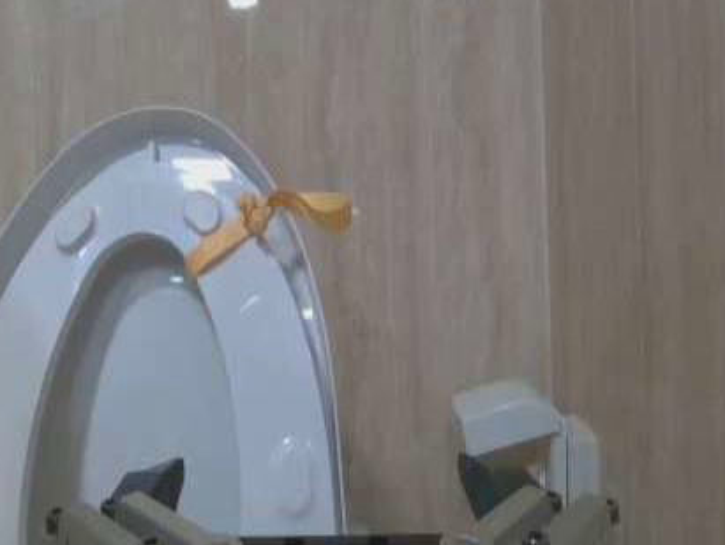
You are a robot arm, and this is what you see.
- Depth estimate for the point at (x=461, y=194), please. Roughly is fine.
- About 32 in.
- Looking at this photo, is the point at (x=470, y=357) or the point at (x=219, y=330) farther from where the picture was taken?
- That's the point at (x=470, y=357).
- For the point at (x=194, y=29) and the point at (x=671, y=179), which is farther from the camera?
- The point at (x=194, y=29) lies farther out.
